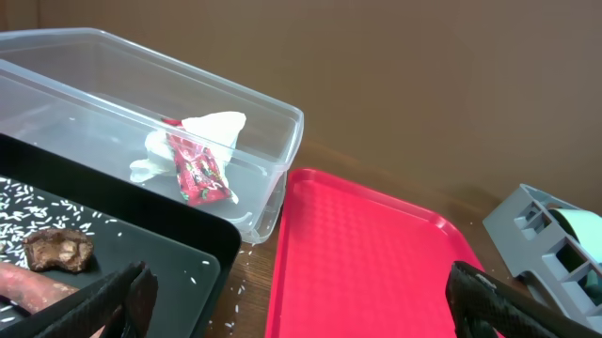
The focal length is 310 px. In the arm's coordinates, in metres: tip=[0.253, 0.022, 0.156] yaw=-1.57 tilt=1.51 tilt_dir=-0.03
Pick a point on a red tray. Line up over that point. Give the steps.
Red tray: pixel (371, 248)
Spot straight below the gripper: below the image
Error right in the image ≈ 0.164 m
Error up in the image ≈ 0.232 m
Image right, in the arm's axes = (cos(yaw), sin(yaw)) = (cos(-1.57), sin(-1.57)) = (0.001, -1.000)
Image up, in the arm's axes = (-sin(yaw), cos(yaw)) = (1.000, 0.001)
Move = error right × image right + error up × image up = 0.164 × (0.001, -1.000) + 0.232 × (1.000, 0.001) = (0.232, -0.164) m
Goal = tip + move = (0.253, 0.022) + (0.232, -0.164) = (0.485, -0.142) m
Length of the move = √(0.232² + (-0.164)²) = 0.284 m
Lined up before the move (within 0.02 m)? 0.284 ≥ 0.02, so no
